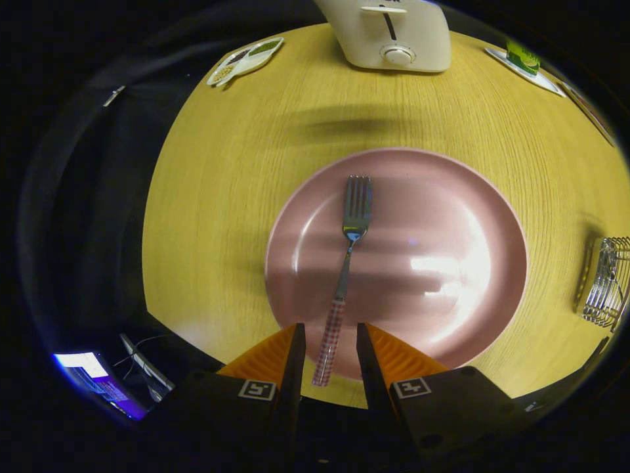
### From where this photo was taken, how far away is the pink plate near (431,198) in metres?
0.153 m.

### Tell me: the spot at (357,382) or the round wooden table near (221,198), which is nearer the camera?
The spot at (357,382).

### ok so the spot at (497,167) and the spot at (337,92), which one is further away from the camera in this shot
The spot at (337,92).

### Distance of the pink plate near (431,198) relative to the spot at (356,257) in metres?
0.085 m.

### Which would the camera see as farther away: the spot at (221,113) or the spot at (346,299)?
The spot at (221,113).

